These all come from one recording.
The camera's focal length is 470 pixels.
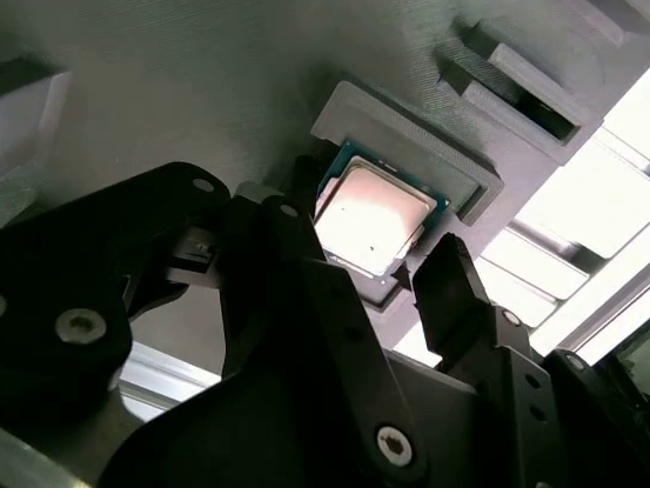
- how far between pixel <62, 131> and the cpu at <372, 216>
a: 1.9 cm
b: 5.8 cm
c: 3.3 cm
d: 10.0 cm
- d
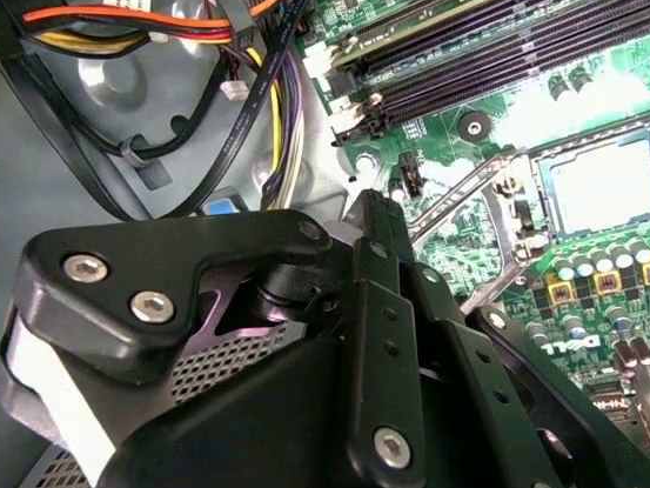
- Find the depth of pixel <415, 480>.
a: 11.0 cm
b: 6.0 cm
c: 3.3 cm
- b
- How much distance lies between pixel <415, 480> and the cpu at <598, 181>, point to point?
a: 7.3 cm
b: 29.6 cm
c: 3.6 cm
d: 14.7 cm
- d
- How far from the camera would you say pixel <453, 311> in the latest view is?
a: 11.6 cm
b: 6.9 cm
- a
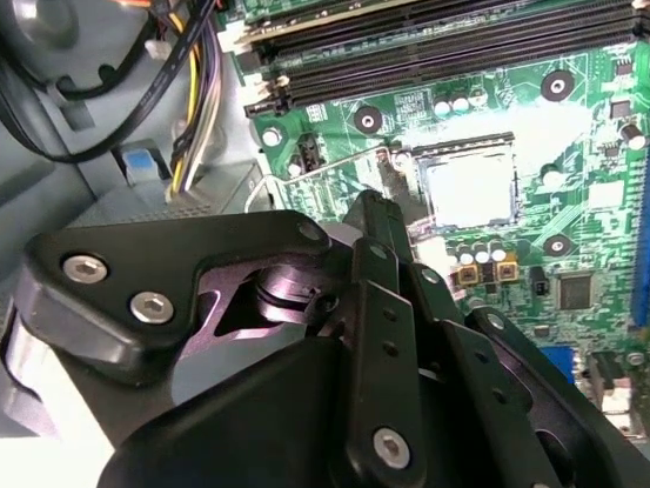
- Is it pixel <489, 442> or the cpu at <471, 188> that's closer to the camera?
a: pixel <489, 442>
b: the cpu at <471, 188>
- a
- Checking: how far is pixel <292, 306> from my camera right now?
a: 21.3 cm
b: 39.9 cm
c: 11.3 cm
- c
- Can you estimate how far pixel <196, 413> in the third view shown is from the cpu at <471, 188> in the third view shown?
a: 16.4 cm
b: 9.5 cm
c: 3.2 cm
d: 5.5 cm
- a
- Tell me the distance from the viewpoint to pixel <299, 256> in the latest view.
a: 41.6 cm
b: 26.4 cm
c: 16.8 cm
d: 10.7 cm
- d
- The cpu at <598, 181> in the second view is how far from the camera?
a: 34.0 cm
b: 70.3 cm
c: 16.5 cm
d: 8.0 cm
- c
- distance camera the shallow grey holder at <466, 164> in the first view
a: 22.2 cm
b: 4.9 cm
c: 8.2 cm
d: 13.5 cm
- d
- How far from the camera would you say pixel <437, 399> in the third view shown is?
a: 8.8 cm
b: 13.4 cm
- a
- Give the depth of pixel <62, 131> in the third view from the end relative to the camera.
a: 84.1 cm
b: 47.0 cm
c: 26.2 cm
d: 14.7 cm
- d
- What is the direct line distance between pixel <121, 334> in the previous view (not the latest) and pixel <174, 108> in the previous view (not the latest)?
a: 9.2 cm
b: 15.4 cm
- b
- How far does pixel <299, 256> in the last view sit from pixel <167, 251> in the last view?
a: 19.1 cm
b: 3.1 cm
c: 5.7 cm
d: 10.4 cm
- b
